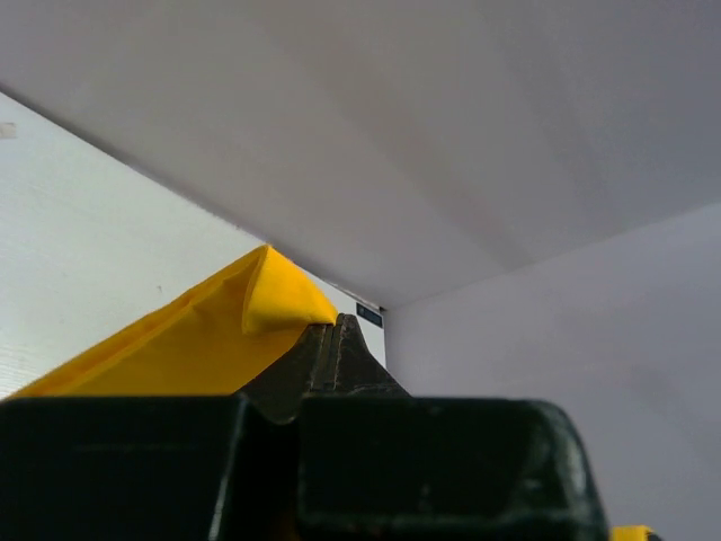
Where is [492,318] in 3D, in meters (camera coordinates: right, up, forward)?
(0.312, -0.097, 0.979)

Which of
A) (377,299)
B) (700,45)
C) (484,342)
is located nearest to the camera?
(700,45)

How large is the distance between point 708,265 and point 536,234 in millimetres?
284

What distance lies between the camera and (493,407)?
0.112ft

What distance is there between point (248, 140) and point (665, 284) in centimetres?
76.3

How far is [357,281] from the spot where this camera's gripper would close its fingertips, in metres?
0.865

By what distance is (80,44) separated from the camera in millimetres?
496

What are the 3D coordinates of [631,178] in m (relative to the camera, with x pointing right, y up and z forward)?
(0.467, 0.161, 0.732)

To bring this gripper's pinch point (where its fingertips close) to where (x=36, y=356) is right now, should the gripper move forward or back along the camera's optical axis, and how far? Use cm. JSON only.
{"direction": "forward", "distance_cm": 33.1}

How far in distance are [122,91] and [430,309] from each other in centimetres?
78.2

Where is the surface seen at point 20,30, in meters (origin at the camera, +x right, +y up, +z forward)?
(-0.363, 0.267, 0.481)

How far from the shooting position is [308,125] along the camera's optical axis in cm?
61.2

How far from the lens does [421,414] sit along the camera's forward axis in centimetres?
3.4

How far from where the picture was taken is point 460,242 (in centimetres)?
89.2

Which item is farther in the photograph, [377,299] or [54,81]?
[377,299]

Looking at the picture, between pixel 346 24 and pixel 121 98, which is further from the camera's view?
pixel 121 98

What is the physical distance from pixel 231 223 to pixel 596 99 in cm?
60.1

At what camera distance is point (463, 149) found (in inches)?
26.11

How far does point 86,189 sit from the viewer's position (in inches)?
23.27

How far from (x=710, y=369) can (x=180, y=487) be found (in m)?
0.913

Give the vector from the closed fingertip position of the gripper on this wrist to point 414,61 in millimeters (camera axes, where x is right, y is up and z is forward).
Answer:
(80, 274, 381)

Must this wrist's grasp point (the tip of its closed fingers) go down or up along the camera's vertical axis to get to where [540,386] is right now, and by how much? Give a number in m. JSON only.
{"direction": "down", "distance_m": 0.203}

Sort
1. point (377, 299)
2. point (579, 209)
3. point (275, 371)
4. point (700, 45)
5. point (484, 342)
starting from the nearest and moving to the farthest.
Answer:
point (275, 371) < point (700, 45) < point (579, 209) < point (484, 342) < point (377, 299)

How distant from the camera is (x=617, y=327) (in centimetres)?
82.0

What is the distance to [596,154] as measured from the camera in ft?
2.235

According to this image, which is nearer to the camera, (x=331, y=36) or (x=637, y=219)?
(x=331, y=36)

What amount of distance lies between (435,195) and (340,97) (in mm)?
260
